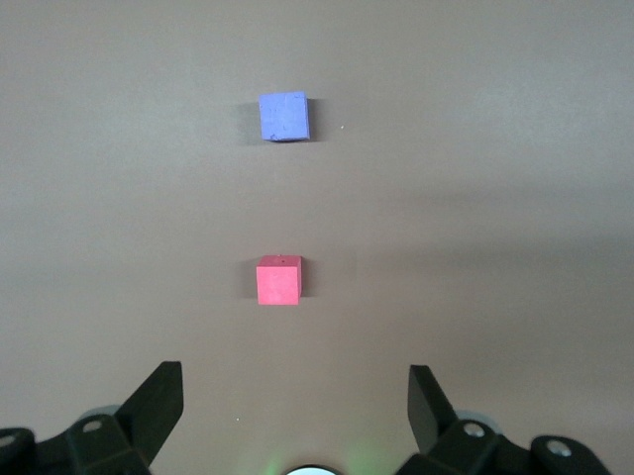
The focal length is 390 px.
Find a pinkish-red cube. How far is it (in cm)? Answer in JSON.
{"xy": [278, 272], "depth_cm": 55.2}
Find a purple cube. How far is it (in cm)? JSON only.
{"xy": [282, 109], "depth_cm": 50.2}
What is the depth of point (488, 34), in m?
0.53
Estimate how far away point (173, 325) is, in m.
0.64
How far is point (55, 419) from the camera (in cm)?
68.7
